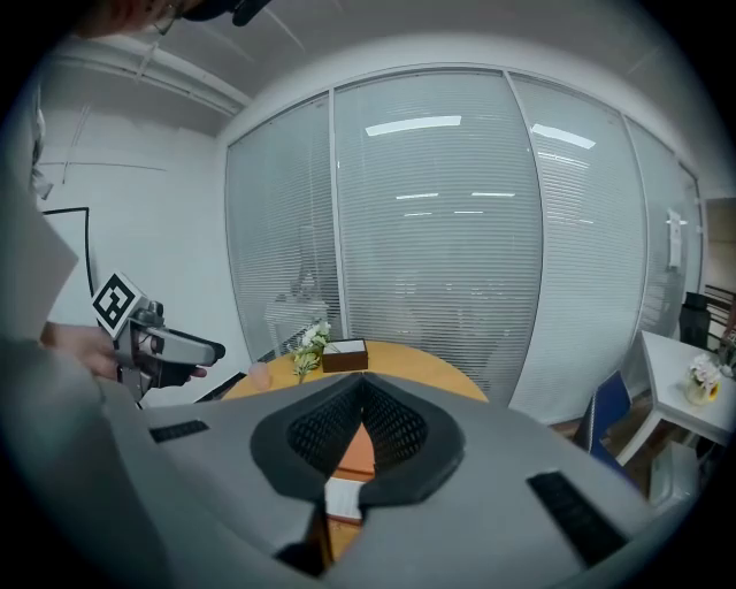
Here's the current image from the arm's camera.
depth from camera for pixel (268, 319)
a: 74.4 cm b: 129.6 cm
b
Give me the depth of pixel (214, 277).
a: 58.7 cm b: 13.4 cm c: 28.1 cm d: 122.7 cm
d
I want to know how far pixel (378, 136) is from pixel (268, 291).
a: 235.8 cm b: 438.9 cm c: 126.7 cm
c
